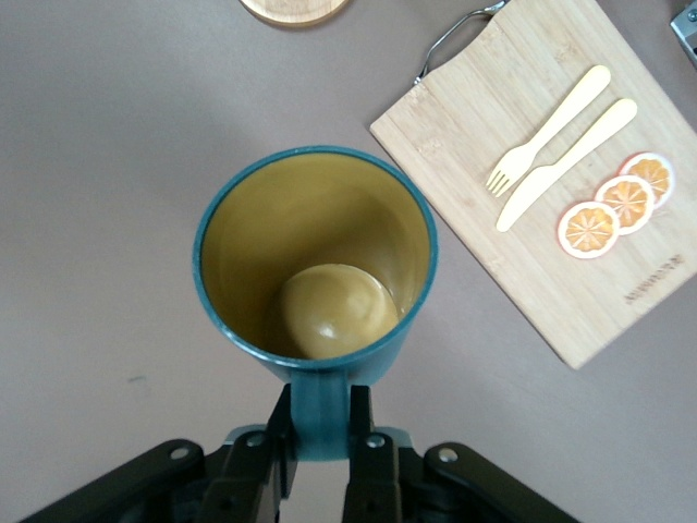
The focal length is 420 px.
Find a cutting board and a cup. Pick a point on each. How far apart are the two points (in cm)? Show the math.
Cutting board: at (482, 104), depth ~ 40.8 cm
Cup: at (316, 245), depth ~ 21.6 cm
Offset in the image plane ~ 20.7 cm
Depth offset = 40.8 - 21.6 = 19.2 cm
Straight-line distance = sqrt(offset in the image plane**2 + depth offset**2) = sqrt(20.7**2 + 19.2**2) = 28.2 cm
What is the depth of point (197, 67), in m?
0.42
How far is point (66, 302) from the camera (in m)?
0.44
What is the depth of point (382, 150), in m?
0.43
